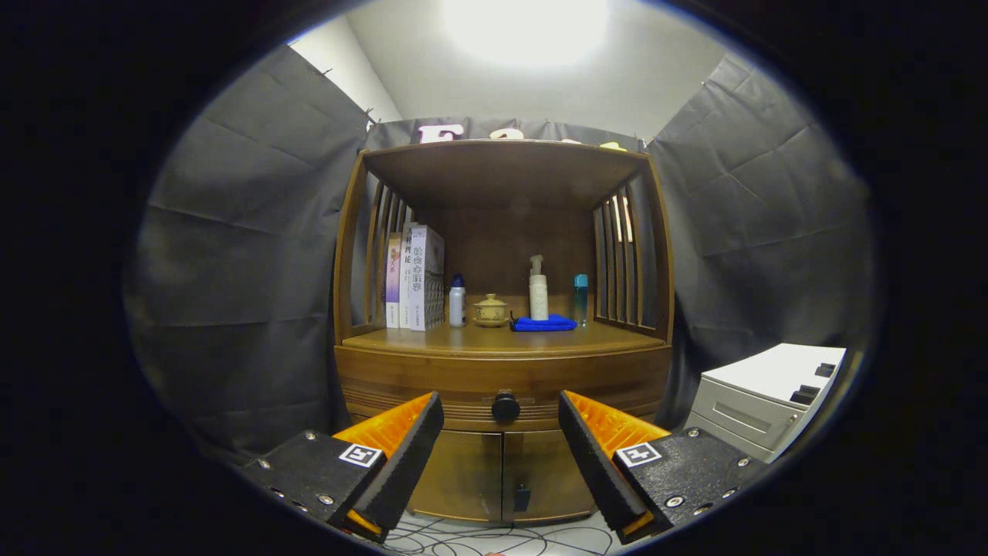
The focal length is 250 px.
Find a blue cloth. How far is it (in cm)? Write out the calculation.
Position in the image: (544, 323)
Opposite edges: (511, 323), (576, 323)
Apparent span = 576 − 511 = 65 px
Actual span ≈ 14.1 cm
Depth = focal length × actual span ÷ apparent span = 250 × 14.1 ÷ 65 = 54.2 cm
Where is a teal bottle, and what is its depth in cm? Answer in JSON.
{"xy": [580, 299], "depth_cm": 61.1}
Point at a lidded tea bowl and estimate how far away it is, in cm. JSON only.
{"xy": [491, 310], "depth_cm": 56.9}
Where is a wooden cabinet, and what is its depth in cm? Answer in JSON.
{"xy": [502, 371], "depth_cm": 32.6}
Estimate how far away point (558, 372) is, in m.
0.33
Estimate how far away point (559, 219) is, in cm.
70.4
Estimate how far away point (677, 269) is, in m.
1.03
